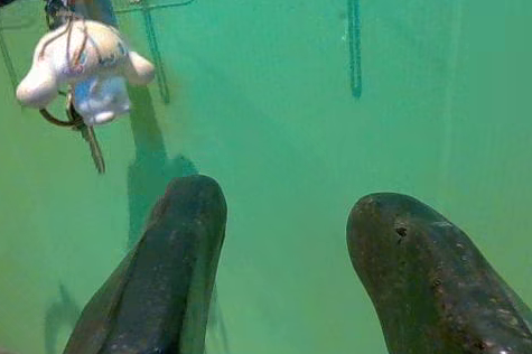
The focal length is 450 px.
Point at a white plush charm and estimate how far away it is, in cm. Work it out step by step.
Pixel: (86, 54)
Opposite edges: (74, 106), (110, 27)
Size in the image = sqrt((110 - 74)^2 + (106 - 27)^2) = 87 px
True size: about 3.2 cm
Depth = focal length * true size / size in the image = 450 * 3.2 / 87 = 16.6 cm
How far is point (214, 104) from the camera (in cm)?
20.3
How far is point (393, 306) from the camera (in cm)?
7.8
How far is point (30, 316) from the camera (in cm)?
35.2
